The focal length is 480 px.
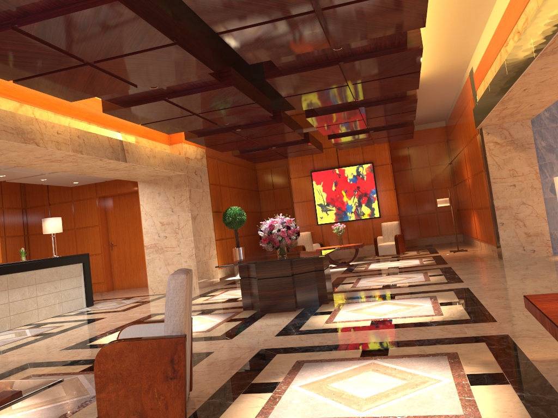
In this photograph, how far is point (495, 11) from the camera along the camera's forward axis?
24.4 feet

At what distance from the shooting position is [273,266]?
684 centimetres

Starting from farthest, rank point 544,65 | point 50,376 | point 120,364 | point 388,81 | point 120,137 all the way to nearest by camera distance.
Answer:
point 120,137 > point 388,81 > point 544,65 > point 50,376 > point 120,364

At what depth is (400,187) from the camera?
16938mm

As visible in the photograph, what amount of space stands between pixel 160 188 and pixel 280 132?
3287 millimetres

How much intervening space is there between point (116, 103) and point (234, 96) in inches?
70.9

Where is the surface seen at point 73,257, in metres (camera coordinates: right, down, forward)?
(-4.27, 1.42, 10.05)

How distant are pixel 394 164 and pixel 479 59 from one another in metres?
7.96

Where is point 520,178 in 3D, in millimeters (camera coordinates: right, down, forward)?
(4835, -230, 9660)

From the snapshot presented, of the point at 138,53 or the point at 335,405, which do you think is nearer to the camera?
the point at 335,405

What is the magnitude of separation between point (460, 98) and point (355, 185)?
166 inches

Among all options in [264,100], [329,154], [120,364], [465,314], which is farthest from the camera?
[329,154]

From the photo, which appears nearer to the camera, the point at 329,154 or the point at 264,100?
the point at 264,100

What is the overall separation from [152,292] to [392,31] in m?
8.55

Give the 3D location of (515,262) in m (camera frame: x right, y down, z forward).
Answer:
(4.45, 1.37, 9.08)

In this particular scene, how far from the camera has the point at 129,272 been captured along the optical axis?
13639 millimetres

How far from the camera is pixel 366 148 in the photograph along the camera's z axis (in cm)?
1514

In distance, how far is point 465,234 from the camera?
49.7ft

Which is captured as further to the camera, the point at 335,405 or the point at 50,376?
the point at 50,376

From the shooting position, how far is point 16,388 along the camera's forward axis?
2590 mm

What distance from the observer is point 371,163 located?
15.0 meters

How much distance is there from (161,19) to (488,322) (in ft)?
14.7

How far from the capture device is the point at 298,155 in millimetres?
14586
